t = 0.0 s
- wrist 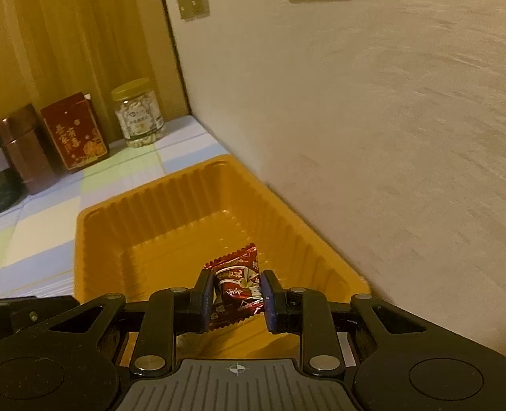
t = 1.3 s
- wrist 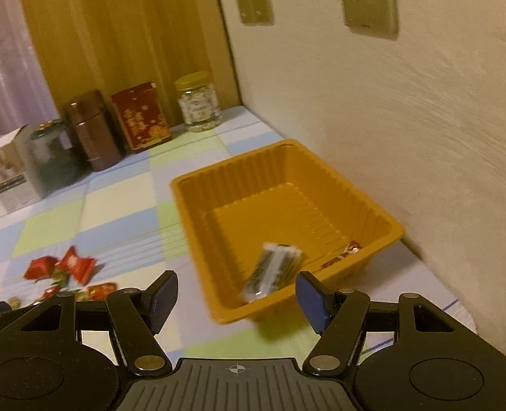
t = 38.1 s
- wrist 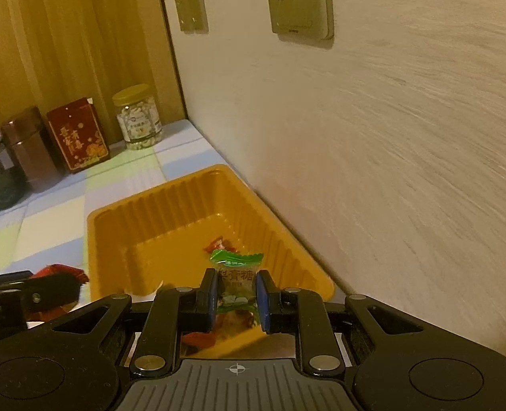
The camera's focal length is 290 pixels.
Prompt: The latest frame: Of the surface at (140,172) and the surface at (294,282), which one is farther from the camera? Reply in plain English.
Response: Seen from the camera, of the surface at (294,282) and the surface at (140,172) the further one is the surface at (140,172).

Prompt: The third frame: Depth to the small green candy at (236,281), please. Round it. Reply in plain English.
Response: The range from the camera to the small green candy at (236,281) is 5 inches.

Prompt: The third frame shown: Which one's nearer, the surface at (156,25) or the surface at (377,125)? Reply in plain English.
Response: Checking the surface at (156,25) against the surface at (377,125), the one with less depth is the surface at (377,125).

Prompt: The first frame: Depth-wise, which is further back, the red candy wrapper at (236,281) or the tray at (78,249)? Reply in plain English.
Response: Of the red candy wrapper at (236,281) and the tray at (78,249), the camera is farther from the tray.

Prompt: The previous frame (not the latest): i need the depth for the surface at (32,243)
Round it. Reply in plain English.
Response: Measured from the camera, the surface at (32,243) is 20 inches away.

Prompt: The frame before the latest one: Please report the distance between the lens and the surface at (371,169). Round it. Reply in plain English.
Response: The surface at (371,169) lies at roughly 15 inches from the camera.

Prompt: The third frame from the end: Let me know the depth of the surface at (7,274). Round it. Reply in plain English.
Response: The z-distance from the camera to the surface at (7,274) is 14 inches.

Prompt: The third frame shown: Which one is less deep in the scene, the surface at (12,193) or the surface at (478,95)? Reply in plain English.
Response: Checking the surface at (12,193) against the surface at (478,95), the one with less depth is the surface at (478,95).

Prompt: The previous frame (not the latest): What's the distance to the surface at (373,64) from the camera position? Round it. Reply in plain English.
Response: The surface at (373,64) sits 11 inches from the camera.

